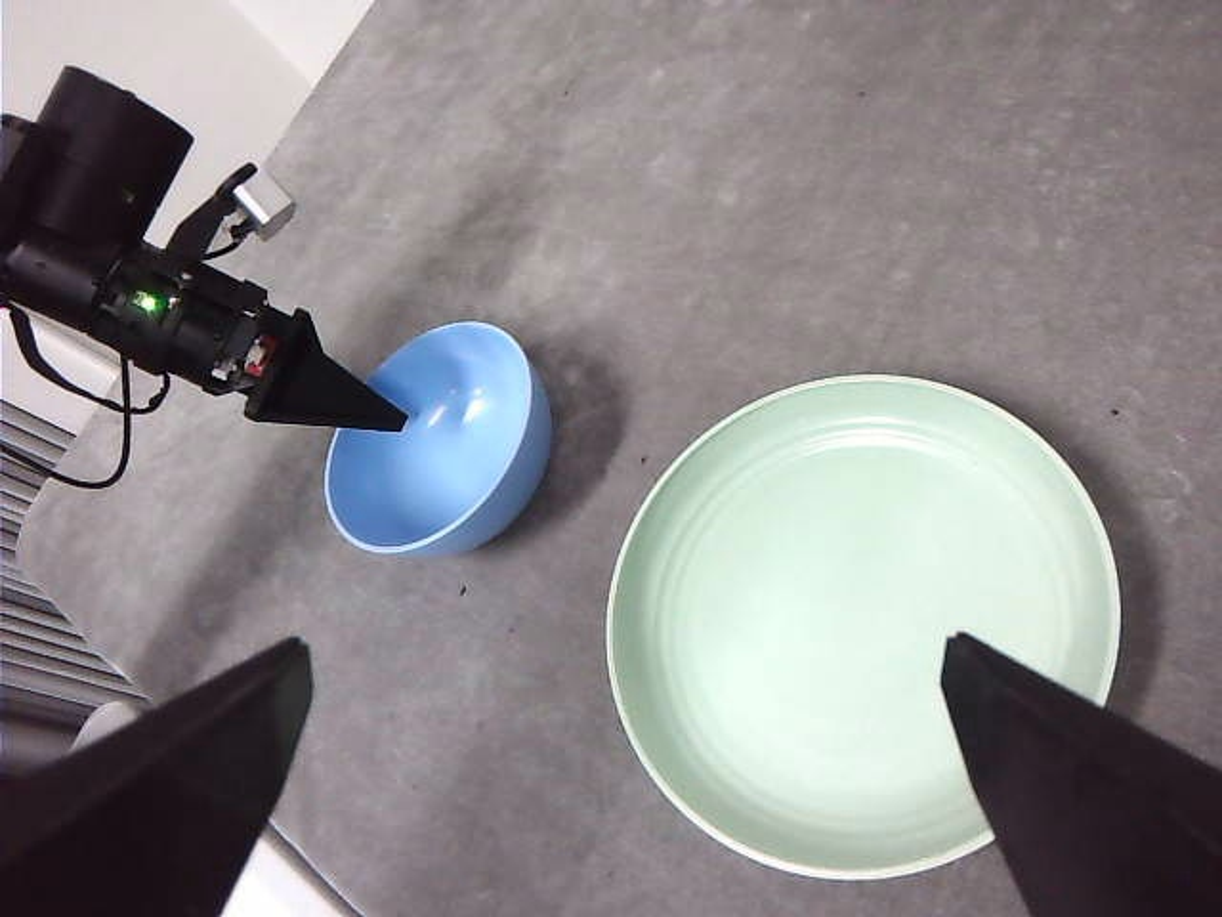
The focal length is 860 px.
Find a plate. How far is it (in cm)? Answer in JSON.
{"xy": [860, 612], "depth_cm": 35.3}
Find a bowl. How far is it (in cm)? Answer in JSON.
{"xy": [443, 469], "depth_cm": 50.2}
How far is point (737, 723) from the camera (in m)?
0.356
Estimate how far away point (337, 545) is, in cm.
53.1
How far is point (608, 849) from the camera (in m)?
0.365
